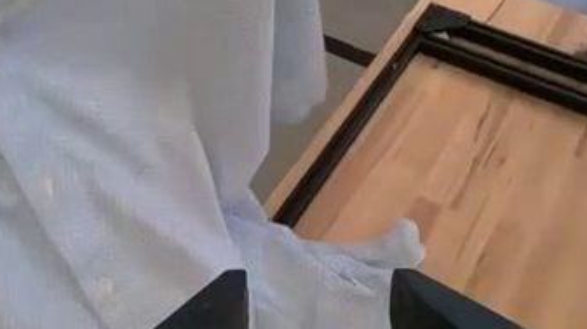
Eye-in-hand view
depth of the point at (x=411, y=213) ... 63 cm
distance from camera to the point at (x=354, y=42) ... 196 cm
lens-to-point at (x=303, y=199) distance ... 63 cm
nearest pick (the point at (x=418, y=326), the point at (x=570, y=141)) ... the point at (x=418, y=326)
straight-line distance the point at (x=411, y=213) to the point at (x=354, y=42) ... 141 cm
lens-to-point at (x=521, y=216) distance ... 62 cm
